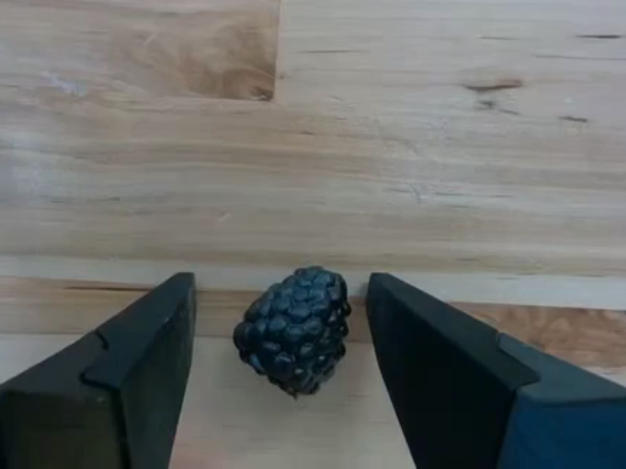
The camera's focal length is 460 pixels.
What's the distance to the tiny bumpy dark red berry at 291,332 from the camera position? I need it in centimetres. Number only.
9.2
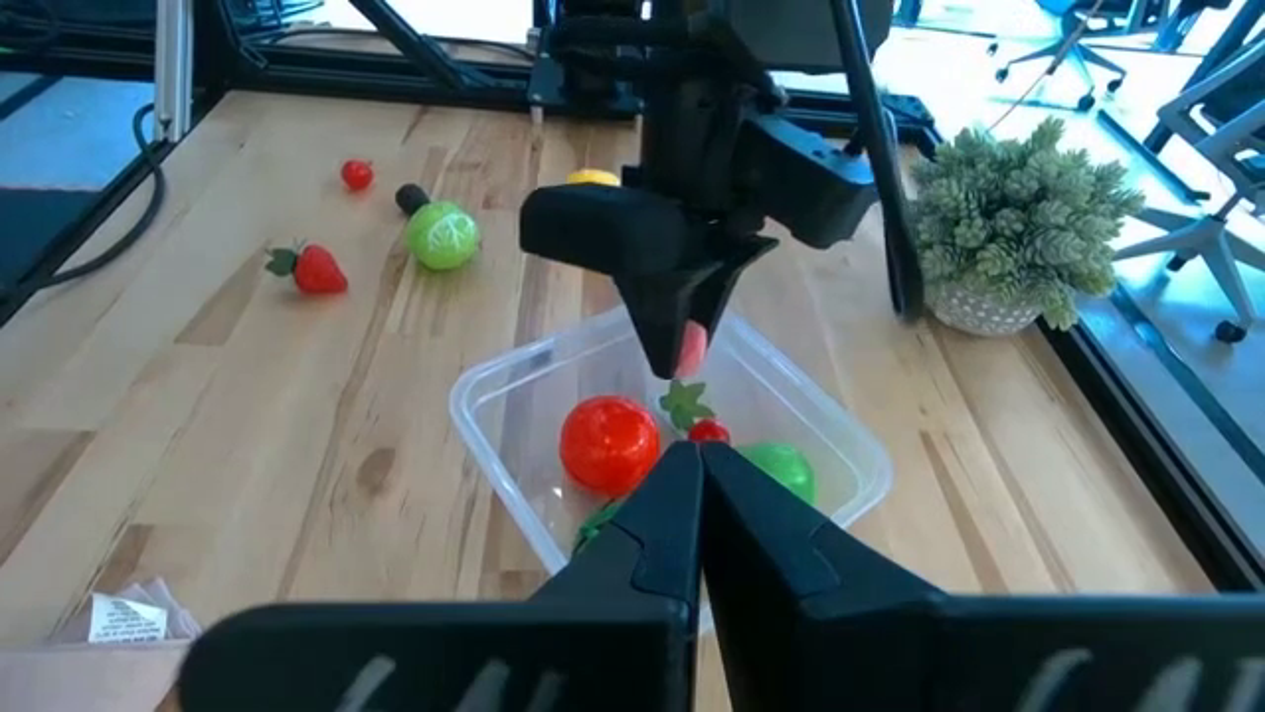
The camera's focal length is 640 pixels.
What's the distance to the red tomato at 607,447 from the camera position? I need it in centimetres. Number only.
33.2
